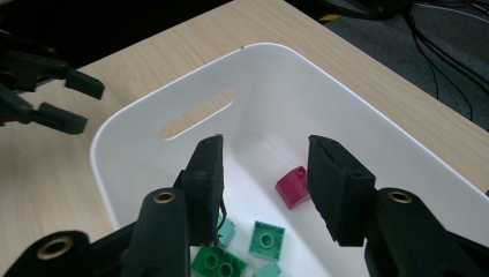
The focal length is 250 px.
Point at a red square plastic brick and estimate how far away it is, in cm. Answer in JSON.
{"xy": [291, 187], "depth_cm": 27.4}
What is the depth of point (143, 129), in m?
0.210
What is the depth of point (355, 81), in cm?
39.4
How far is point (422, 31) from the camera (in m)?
1.456
